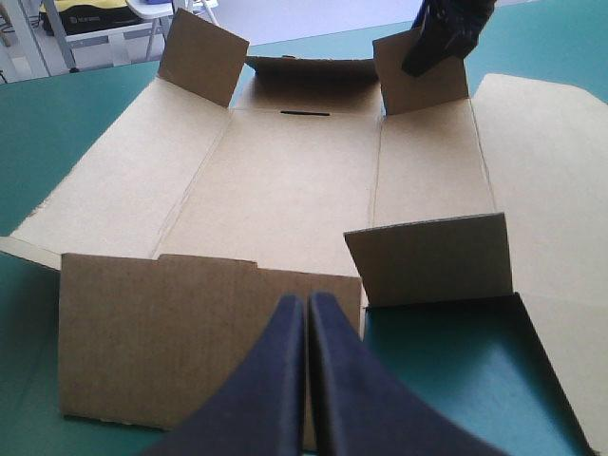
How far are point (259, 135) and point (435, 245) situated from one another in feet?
0.864

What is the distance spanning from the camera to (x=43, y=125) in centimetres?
56.9

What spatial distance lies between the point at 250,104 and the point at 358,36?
0.309 metres

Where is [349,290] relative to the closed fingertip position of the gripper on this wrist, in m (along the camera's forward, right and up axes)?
(0.127, 0.024, -0.014)

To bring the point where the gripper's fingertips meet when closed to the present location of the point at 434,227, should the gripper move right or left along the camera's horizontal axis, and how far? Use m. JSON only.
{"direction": "right", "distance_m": 0.076}

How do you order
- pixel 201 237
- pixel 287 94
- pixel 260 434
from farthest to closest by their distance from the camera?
1. pixel 287 94
2. pixel 201 237
3. pixel 260 434

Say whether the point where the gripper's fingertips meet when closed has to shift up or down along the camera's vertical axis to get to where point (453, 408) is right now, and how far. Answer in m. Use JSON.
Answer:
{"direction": "down", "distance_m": 0.090}

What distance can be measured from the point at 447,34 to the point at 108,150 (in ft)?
1.020

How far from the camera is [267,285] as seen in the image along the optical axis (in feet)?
0.828

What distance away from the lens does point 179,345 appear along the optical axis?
0.263 m

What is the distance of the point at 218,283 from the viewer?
256 millimetres

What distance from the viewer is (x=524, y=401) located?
0.283 meters

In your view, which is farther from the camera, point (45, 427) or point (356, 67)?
point (356, 67)

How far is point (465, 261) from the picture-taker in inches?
11.45

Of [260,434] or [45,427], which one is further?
[45,427]

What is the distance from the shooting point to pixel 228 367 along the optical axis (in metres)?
0.259

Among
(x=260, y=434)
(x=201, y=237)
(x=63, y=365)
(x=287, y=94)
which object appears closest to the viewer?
(x=260, y=434)

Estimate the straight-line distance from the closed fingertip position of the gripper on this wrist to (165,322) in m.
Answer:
0.165

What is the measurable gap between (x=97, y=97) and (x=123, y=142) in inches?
10.12

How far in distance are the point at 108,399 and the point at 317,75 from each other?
0.398 metres

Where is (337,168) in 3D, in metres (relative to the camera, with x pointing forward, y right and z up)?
(0.444, 0.035, 0.034)

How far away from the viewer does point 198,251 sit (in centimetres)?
36.7

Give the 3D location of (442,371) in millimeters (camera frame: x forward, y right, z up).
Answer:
(299, 89, -106)

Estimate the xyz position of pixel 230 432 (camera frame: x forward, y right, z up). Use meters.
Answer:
(0.063, -0.009, -0.031)

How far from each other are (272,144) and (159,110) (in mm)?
115

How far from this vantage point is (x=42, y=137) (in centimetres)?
54.7

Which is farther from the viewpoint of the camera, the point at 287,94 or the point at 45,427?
the point at 287,94
